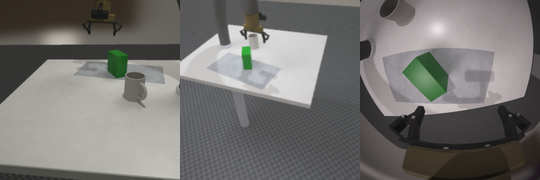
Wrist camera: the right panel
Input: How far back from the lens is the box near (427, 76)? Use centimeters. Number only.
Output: 16
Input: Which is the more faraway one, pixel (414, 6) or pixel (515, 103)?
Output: pixel (515, 103)
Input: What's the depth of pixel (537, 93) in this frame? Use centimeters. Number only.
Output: 139
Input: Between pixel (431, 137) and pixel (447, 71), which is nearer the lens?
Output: pixel (447, 71)
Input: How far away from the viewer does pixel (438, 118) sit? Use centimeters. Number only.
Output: 180
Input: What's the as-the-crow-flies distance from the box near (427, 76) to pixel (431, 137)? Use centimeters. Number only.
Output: 277
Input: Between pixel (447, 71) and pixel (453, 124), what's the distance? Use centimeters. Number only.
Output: 188
